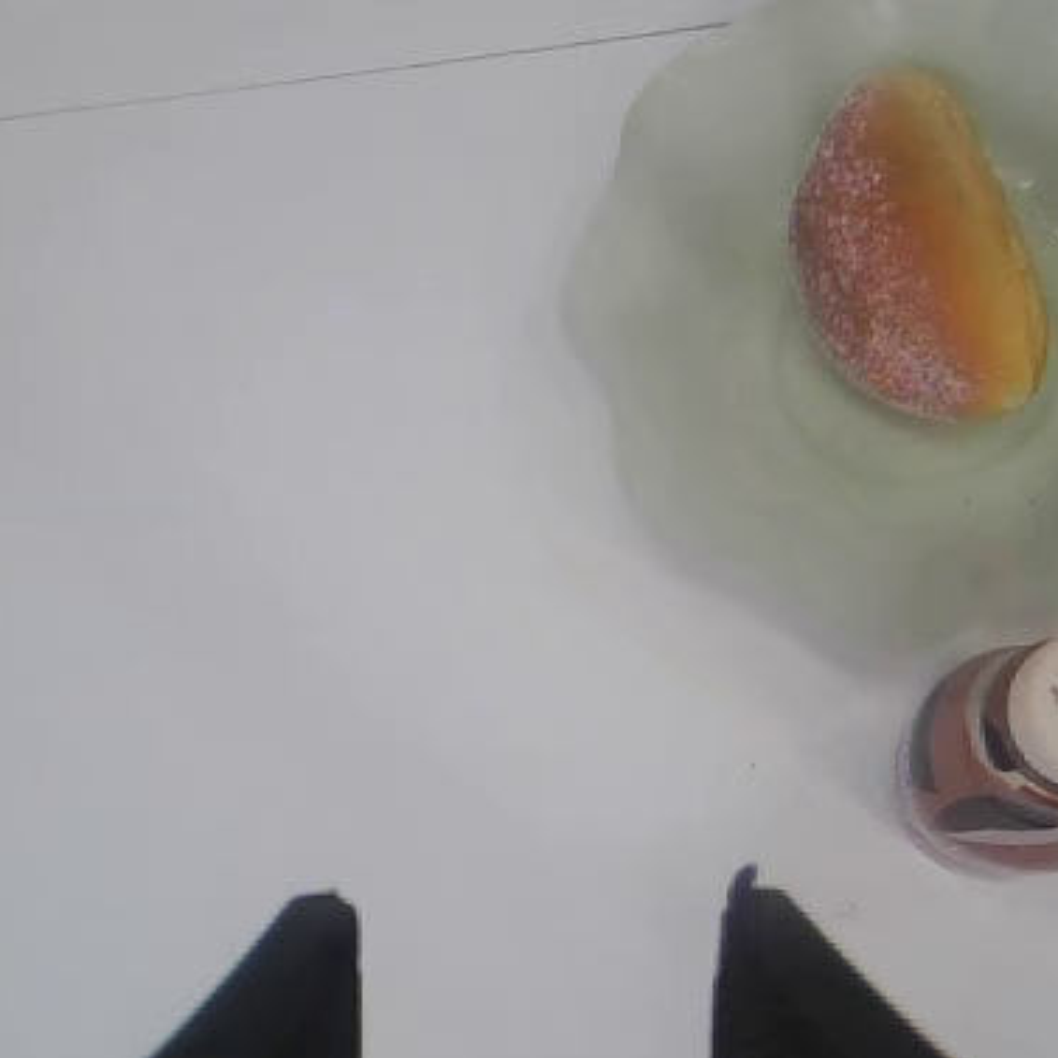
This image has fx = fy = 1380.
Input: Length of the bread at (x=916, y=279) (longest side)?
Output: 0.108 m
